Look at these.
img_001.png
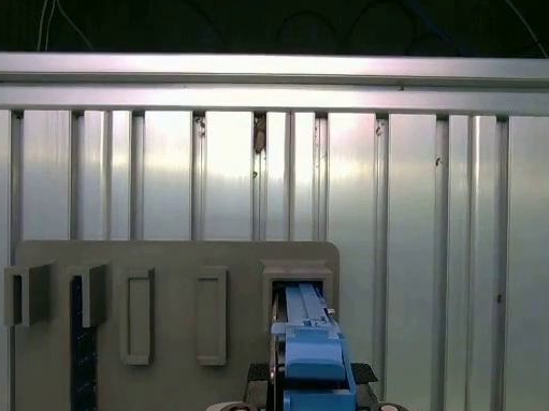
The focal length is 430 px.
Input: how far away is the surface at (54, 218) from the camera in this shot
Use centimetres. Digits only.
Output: 28.1
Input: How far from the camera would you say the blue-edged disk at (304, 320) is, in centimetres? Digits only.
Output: 16.0
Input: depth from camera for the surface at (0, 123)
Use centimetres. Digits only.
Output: 28.3
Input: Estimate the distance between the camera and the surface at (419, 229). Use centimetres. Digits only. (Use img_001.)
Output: 28.0
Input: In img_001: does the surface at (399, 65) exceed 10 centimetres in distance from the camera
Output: Yes
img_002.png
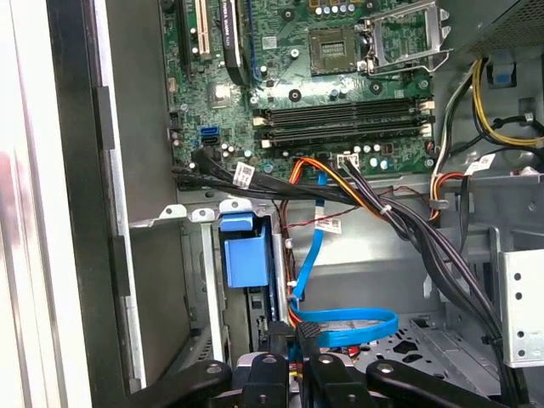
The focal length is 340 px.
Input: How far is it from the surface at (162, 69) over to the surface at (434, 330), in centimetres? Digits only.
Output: 35.7
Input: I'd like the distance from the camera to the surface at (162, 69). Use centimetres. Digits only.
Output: 31.5
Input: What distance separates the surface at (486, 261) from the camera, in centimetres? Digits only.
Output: 31.8
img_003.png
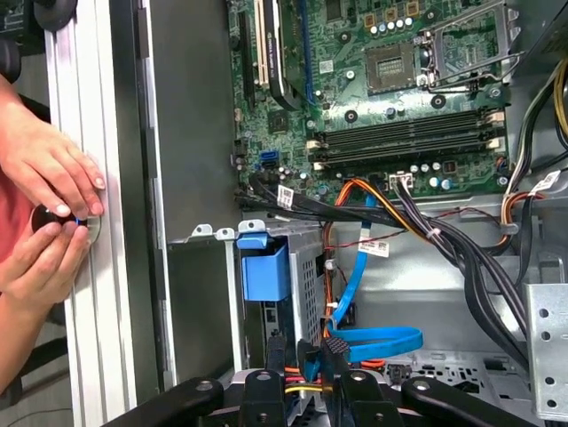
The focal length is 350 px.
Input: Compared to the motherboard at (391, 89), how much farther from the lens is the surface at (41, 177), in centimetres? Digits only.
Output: 10.2
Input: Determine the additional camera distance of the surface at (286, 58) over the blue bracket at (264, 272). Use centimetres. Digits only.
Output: 7.3
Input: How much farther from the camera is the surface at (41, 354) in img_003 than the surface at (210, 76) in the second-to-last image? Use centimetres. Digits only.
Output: 46.9
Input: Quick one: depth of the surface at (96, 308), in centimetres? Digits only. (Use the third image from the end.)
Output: 25.6
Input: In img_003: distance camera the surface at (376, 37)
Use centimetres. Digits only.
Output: 31.9
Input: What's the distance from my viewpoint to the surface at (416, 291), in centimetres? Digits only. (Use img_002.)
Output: 33.4
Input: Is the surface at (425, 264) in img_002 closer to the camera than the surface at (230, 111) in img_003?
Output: Yes
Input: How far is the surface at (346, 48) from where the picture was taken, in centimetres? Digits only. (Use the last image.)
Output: 32.9
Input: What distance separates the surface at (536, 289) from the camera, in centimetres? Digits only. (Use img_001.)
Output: 27.8
